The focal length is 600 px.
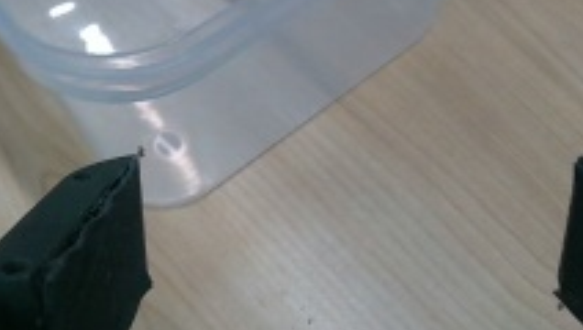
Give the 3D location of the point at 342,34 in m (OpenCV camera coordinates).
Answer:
(0.022, -0.055, 0.251)

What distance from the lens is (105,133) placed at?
248 mm

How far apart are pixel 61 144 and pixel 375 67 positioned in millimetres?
137

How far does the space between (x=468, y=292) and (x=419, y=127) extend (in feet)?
0.238

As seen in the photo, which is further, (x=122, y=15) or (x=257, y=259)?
(x=122, y=15)

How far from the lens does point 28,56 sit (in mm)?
146

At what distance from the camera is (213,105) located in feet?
0.811

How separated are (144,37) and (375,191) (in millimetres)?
124

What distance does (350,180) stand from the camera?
0.805ft

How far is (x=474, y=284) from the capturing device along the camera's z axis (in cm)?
22.9

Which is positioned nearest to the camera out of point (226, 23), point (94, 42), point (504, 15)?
point (226, 23)

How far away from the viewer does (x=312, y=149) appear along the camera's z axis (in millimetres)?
250

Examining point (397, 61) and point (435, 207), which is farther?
point (397, 61)

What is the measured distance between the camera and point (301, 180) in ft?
0.801

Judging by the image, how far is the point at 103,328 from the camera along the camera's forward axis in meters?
0.082

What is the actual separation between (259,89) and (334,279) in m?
0.082

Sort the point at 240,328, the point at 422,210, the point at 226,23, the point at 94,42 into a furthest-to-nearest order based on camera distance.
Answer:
the point at 94,42 > the point at 422,210 > the point at 240,328 > the point at 226,23

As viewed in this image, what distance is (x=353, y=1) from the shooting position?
241mm

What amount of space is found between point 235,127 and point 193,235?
0.156 ft

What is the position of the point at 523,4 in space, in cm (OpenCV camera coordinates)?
(11.5, -8.0, 29.2)

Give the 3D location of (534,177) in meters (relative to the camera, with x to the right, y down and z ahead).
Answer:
(0.103, 0.005, 0.250)

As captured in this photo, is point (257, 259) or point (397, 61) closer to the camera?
point (257, 259)

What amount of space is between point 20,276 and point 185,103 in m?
0.189
